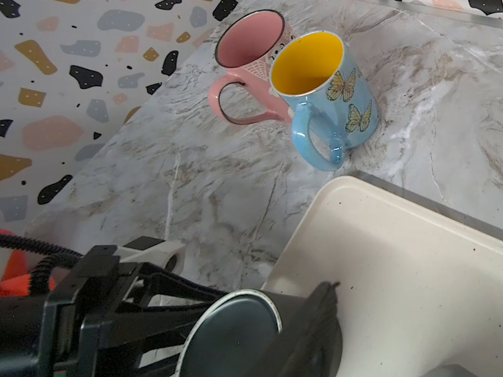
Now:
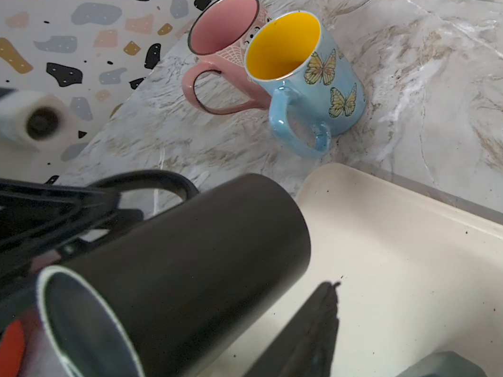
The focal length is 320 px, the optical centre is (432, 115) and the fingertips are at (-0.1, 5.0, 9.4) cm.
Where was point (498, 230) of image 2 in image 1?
out of view
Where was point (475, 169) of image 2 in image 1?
[483, 188]
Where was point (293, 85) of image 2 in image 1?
[316, 101]
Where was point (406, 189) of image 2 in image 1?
[416, 205]
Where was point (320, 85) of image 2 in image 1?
[340, 102]
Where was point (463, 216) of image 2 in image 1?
[471, 234]
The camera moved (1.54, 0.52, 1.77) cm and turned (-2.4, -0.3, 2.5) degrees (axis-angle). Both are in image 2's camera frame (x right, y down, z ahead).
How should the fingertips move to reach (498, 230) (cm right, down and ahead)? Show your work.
Match in image 1: out of view, so can't triangulate
Estimated depth ≈ 29.2 cm
Right of the camera ≈ 6.0 cm
Down from the camera ≈ 9.8 cm
From the fingertips = (right, down, depth) - fingertips = (6.0, 9.8, 29.2) - (-0.1, 5.0, 9.4) = (6.1, 4.8, 19.8) cm
Between the fingers? no
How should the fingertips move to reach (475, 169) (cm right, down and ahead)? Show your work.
Match in image 1: (483, 188)
Lens distortion: small
Corrected for the turn = (483, 188) rotated by (2.4, 0.3, -2.5) degrees = (487, 172)
Shift in x = 487 - 475 = 12 px
Pixels from centre = 487 - 432 = 55 px
Depth = (focal length * move right - pixels from centre * move ahead) / shift = (320 * 1.54 - 55 * 1.77) / 12 = (492.8 - 97.35) / 12 = 395.45 / 12 = 33.0 cm
Right of the camera ≈ 4.4 cm
Down from the camera ≈ 5.2 cm
From the fingertips = (right, down, depth) - fingertips = (4.4, 5.2, 33.0) - (-0.1, 5.0, 9.4) = (4.5, 0.2, 23.6) cm
Between the fingers? no
